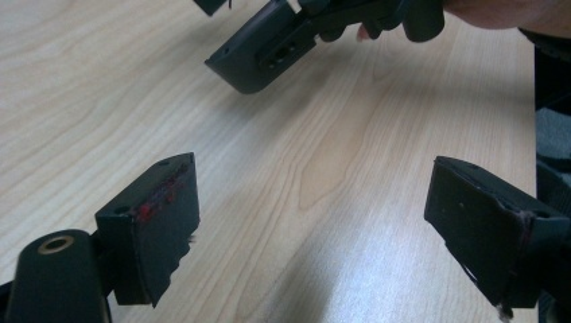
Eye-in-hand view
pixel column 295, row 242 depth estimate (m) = 0.142
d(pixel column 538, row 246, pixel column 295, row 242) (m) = 0.096
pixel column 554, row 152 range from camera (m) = 0.972
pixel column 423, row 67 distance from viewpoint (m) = 0.246
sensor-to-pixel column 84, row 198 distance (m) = 0.135
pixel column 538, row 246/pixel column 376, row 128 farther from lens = pixel column 376, row 128
